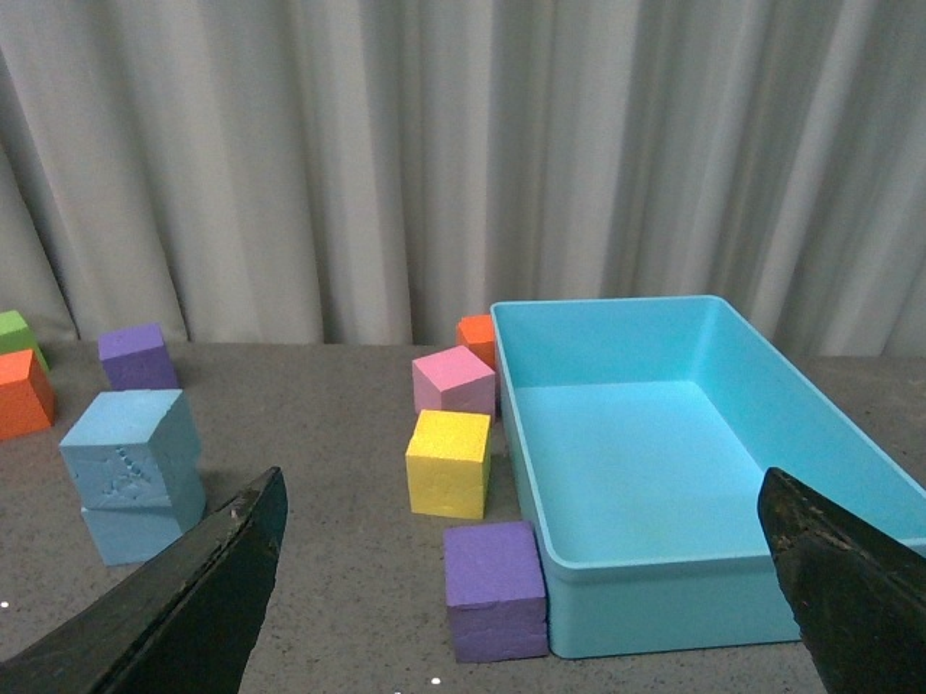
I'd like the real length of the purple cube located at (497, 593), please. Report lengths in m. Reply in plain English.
At full length, the purple cube located at (497, 593) measures close to 0.081 m.
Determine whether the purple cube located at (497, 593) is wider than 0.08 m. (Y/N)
N.
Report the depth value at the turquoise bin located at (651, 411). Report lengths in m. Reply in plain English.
The picture puts the turquoise bin located at (651, 411) at a depth of 0.591 m.
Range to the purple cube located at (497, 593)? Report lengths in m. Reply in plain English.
In camera coordinates, the purple cube located at (497, 593) has a depth of 0.336 m.
